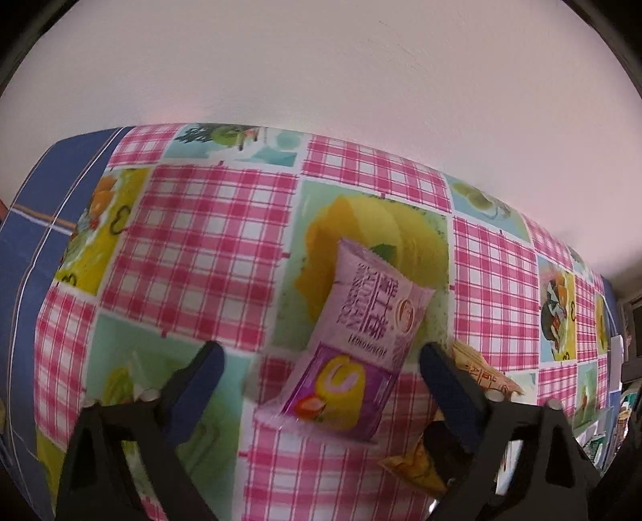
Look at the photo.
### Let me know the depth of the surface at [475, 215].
About 18.3cm

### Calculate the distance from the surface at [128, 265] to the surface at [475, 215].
About 27.8cm

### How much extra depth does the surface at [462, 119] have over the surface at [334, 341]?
About 3.5cm

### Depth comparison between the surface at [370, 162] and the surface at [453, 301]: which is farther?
The surface at [370, 162]

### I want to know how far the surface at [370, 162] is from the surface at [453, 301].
About 12.4cm

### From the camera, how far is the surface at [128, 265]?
About 13.2cm

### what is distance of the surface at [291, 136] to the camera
About 17.9cm

